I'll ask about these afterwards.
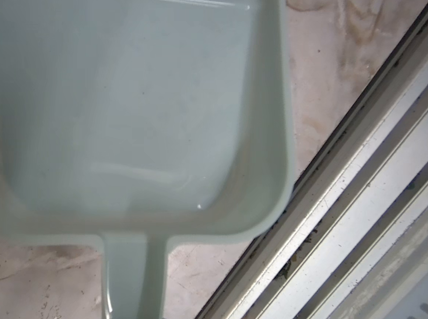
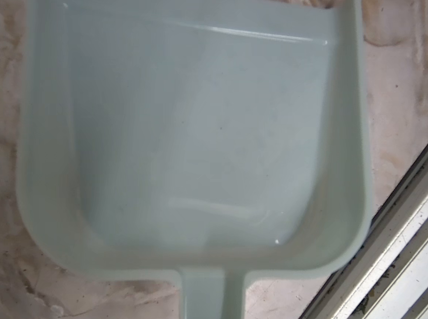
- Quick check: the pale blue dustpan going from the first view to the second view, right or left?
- right
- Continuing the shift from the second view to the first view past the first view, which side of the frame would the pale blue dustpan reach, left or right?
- left
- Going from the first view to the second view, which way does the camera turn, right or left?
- left
